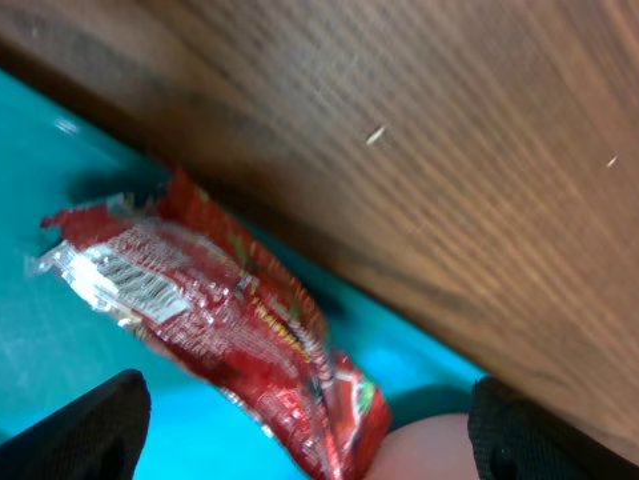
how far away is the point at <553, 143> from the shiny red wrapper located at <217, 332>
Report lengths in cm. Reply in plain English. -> The real-world distance between the shiny red wrapper located at <217, 332> and the point at <553, 143> is approximately 12.7 cm.
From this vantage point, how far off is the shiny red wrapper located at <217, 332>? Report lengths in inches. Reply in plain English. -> From the viewpoint of this photo, the shiny red wrapper located at <217, 332> is 4.3 in away.
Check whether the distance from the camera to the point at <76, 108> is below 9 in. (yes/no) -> Yes
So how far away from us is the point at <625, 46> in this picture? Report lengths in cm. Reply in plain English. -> The point at <625, 46> sits 14.2 cm from the camera.
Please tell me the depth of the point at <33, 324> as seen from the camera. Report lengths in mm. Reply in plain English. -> Relative to the camera, the point at <33, 324> sits at a depth of 124 mm.
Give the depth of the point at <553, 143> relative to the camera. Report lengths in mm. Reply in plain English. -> In this image, the depth of the point at <553, 143> is roughly 150 mm.
